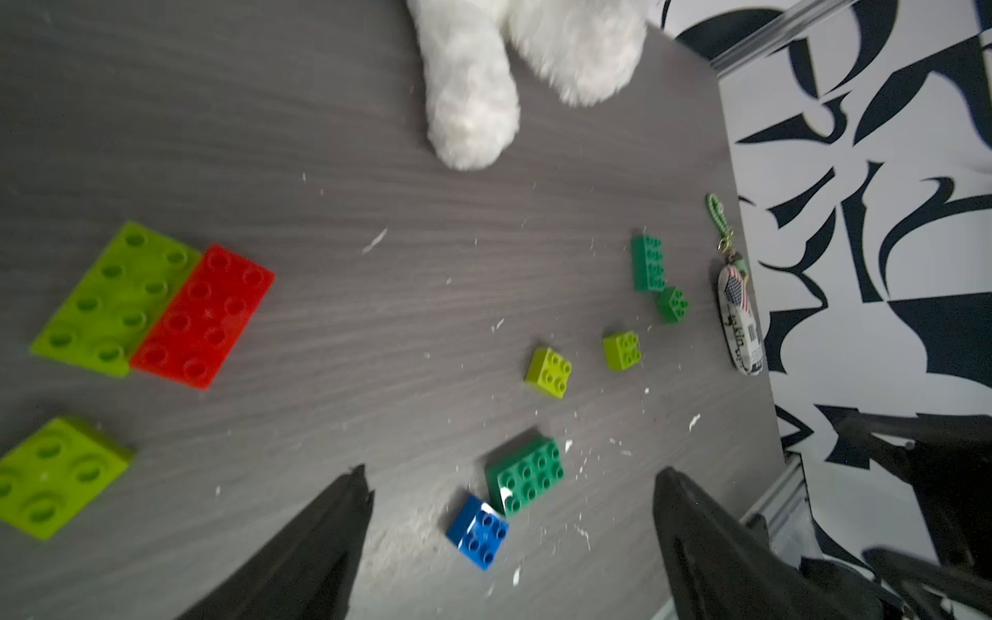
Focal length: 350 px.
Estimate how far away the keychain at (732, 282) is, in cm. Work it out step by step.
Real size: about 27.8 cm
Opposite edges: (718, 199), (749, 374)
Size in pixels = sqrt((749 - 718)^2 + (374 - 199)^2) = 178 px
Distance = focal length * real size / size in pixels = 350 * 27.8 / 178 = 54.7 cm
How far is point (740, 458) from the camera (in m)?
0.529
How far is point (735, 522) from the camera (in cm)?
7.0
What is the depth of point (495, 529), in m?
0.250
